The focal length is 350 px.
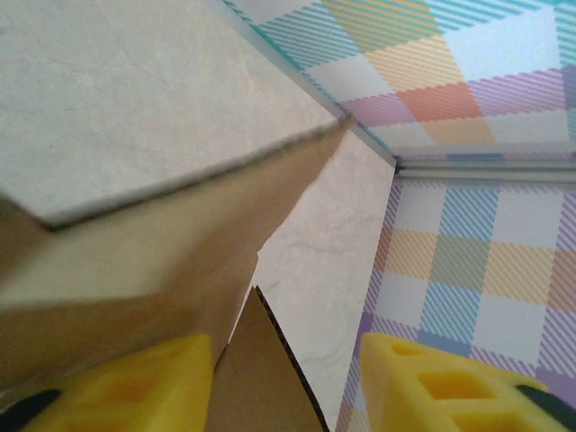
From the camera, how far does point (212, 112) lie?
0.355 meters

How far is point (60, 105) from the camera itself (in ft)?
0.848

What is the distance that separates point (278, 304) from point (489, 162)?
0.433 metres

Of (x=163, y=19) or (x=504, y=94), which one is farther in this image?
(x=504, y=94)

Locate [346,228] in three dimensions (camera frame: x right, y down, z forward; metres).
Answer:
(0.101, 0.017, 0.557)

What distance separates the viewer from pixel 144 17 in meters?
0.296

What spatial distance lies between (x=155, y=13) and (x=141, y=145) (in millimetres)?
114

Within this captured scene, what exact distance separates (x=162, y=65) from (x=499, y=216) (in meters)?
0.568

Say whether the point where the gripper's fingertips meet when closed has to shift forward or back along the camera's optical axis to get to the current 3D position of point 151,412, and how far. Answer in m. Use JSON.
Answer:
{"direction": "back", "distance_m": 0.036}

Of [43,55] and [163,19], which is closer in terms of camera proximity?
[43,55]

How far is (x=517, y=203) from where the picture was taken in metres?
0.583

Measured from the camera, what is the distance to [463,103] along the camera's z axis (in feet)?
1.483

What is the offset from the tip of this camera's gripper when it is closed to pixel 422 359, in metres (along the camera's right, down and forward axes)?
(0.028, -0.005, -0.020)

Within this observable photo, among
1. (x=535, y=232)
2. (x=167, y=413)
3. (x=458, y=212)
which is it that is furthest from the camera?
(x=458, y=212)

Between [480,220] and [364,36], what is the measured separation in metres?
0.405

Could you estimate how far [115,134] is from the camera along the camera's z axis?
0.289m

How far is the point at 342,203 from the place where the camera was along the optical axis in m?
0.541

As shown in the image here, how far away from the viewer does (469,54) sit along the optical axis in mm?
359

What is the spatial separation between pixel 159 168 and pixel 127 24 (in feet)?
0.393

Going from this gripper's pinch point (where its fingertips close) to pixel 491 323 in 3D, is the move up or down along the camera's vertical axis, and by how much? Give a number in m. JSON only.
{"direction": "down", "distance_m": 0.136}

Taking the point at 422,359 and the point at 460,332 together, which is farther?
the point at 460,332

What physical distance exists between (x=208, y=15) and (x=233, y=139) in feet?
0.396

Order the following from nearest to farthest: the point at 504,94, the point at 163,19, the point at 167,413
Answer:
1. the point at 167,413
2. the point at 163,19
3. the point at 504,94

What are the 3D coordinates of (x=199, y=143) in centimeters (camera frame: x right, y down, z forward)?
(-8.2, -7.2, 34.8)

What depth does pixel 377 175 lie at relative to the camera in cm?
61.1

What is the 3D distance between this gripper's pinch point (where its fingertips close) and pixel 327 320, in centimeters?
47.2

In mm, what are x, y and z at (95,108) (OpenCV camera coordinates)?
(-147, -86, 276)
